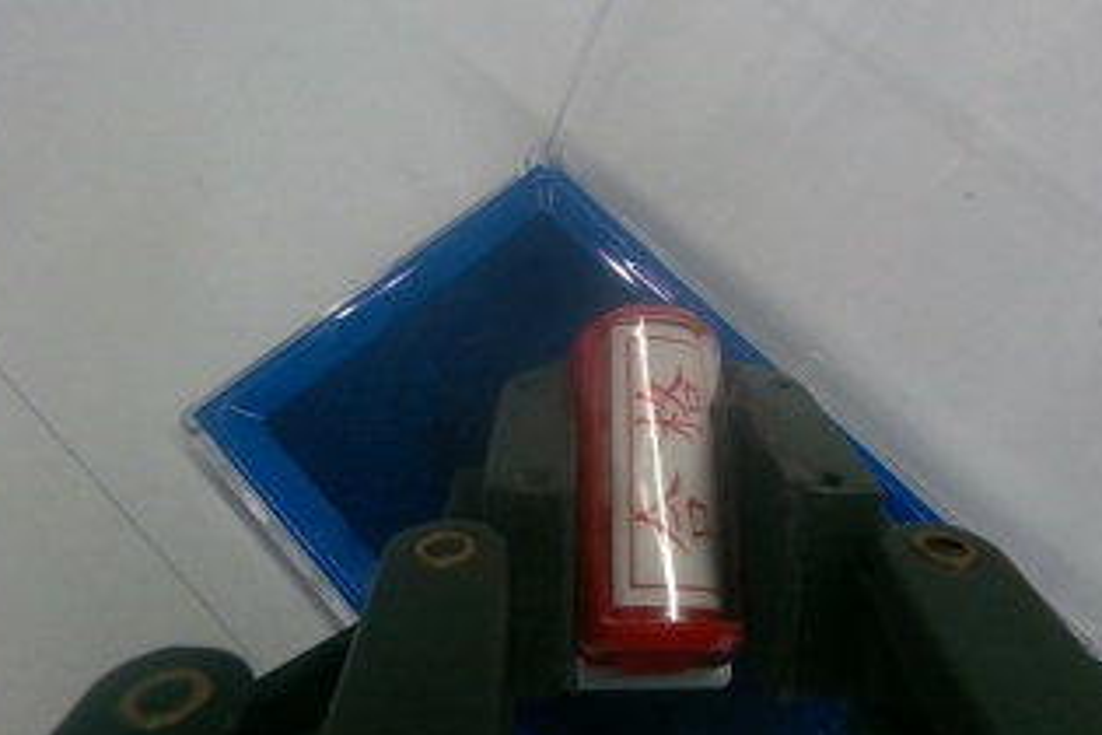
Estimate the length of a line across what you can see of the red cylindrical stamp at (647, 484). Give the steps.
Physical size ≈ 4.3 cm
Edges: (635, 310), (662, 673)
Size in the image = √((662 − 635)² + (673 − 310)²) = 364 px
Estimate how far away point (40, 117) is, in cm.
16.7
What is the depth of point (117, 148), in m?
0.166
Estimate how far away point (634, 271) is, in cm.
14.6
